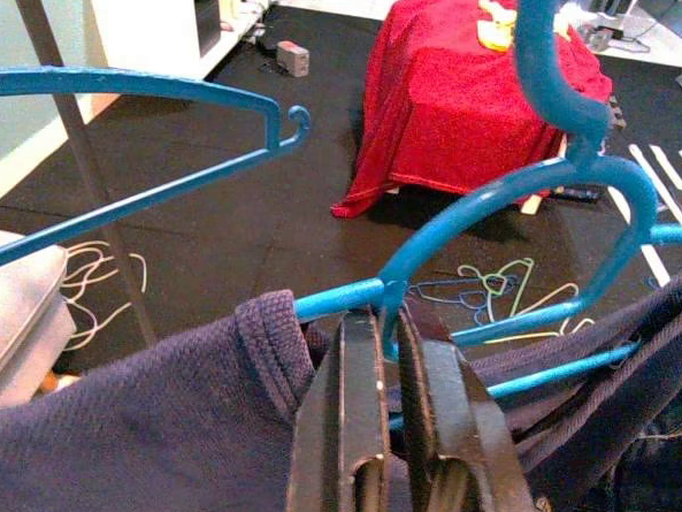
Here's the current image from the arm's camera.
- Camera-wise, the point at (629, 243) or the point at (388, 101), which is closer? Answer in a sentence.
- Between the point at (629, 243) and the point at (388, 101), the lens is nearest to the point at (629, 243).
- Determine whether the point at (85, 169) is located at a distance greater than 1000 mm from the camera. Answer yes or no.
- no
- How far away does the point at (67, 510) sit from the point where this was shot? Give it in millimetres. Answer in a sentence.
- In this image, the depth of the point at (67, 510) is roughly 115 mm.
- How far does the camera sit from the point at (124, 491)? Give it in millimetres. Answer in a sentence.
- From the lens, the point at (124, 491) is about 120 mm away.
